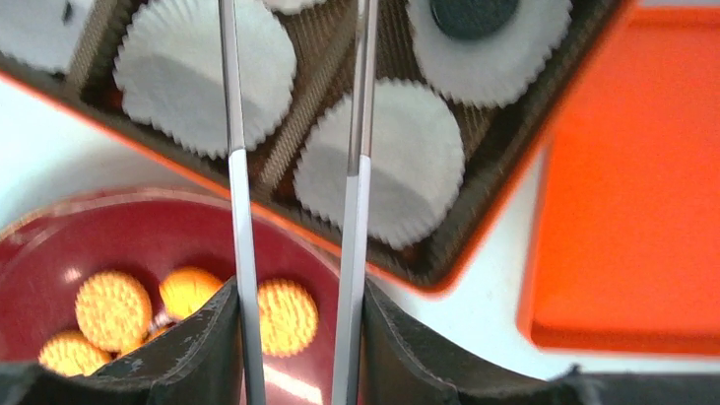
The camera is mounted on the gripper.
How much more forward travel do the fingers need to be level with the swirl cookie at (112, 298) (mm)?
That'd be 54 mm.

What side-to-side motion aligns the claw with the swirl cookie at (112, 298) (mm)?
Roughly 117 mm to the left.

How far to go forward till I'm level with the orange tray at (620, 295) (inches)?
Estimated 2.5 in.

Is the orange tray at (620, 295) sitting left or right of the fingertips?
Right!

